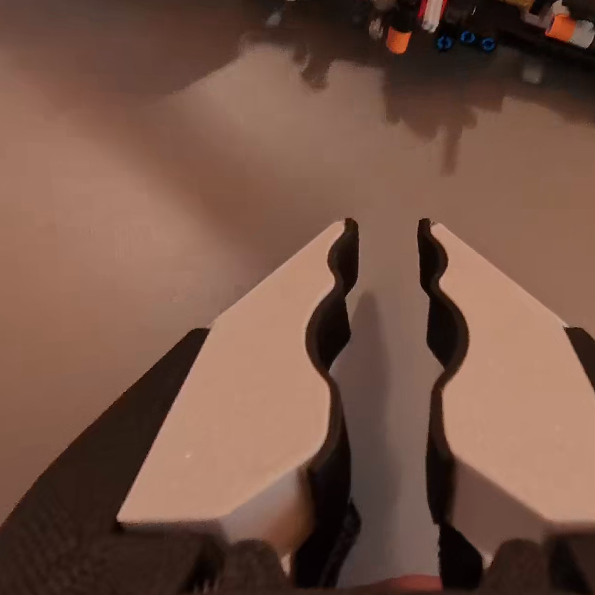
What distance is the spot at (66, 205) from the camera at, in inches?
7
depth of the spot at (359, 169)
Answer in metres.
0.18
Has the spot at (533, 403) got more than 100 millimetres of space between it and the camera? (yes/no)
no
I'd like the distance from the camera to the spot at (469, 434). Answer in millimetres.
72
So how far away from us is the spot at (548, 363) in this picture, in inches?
3
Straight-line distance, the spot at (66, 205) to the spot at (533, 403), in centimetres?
16
